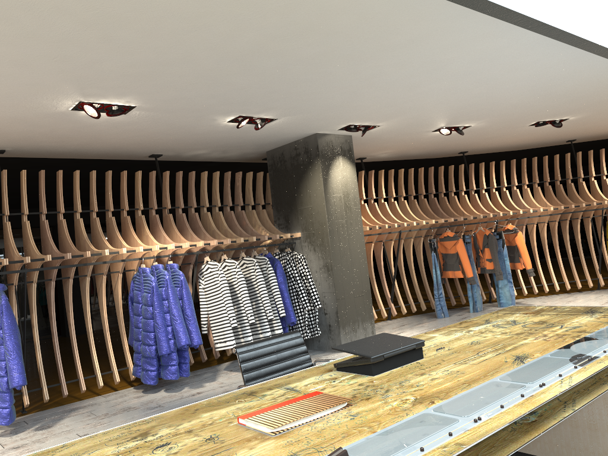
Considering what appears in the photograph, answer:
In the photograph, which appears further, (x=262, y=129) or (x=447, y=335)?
(x=262, y=129)

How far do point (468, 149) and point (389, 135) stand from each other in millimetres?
2829

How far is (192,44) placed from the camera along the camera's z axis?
139 inches

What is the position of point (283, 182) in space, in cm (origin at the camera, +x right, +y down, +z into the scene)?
(-28, -50, 727)

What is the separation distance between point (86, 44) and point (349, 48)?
1.83m

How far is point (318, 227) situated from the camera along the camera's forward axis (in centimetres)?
676

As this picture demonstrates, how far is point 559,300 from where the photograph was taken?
8.71m

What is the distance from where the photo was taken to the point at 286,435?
1.66 meters

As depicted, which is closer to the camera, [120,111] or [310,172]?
[120,111]

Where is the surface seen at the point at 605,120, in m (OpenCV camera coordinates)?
(4.71, -1.53, 8.22)

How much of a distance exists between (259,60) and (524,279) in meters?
10.9

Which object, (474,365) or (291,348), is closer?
(474,365)

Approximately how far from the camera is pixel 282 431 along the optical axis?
1686 mm

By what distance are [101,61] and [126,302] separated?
409 inches

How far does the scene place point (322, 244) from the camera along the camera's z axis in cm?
672

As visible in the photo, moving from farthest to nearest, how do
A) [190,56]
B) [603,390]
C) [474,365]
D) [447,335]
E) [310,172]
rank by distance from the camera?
[310,172] → [190,56] → [447,335] → [474,365] → [603,390]

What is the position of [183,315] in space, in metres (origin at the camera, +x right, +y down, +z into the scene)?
(-1.31, 1.04, 5.69)

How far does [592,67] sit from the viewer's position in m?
5.20

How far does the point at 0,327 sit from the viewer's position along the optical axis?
4.60 metres

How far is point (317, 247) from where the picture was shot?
680 cm

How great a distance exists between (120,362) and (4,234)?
9.56ft

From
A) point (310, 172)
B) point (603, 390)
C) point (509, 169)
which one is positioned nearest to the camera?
point (603, 390)

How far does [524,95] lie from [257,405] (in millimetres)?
5267
